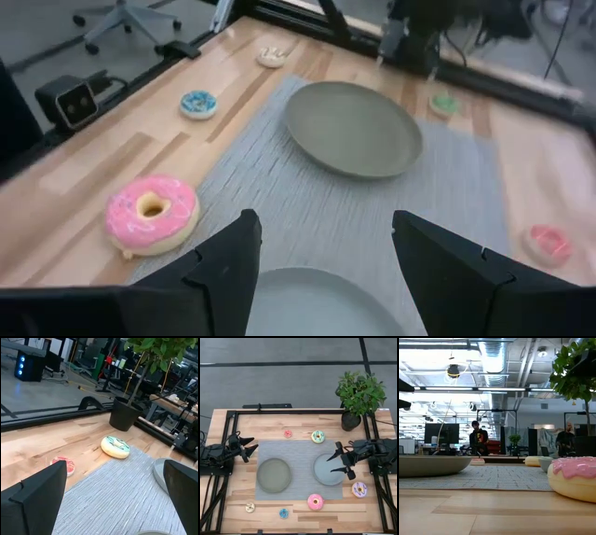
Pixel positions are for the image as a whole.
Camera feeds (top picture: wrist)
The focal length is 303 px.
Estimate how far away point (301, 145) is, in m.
0.37
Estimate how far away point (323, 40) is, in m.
0.63
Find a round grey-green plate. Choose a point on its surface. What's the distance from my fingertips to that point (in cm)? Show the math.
Where the fingertips would meet: at (328, 221), depth ≈ 10.9 cm
Round grey-green plate: at (354, 130), depth ≈ 43.4 cm
Ahead = object depth − fingertip depth = 43.4 − 10.9 = 32.5 cm
Right of the fingertips ≈ 6.9 cm
Down from the fingertips ≈ -7.5 cm
Distance = √(ahead² + right² + down²) = √(32.5² + 6.9² + (-7.5)²) = 34.1 cm
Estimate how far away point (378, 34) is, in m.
0.65
